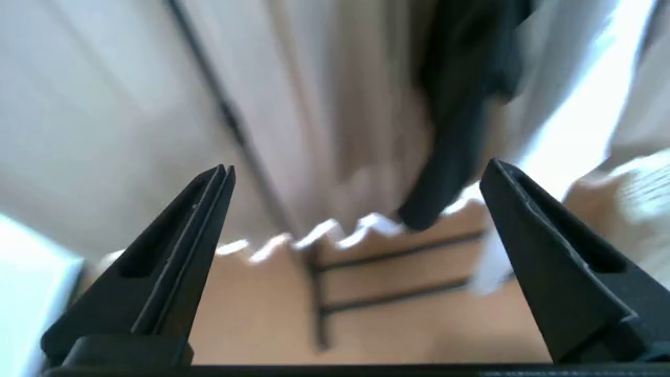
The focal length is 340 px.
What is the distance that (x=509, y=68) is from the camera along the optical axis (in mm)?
402

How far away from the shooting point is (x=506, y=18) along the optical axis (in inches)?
14.53

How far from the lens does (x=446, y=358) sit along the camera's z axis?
107.5 centimetres

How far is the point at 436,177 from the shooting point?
52.1 cm
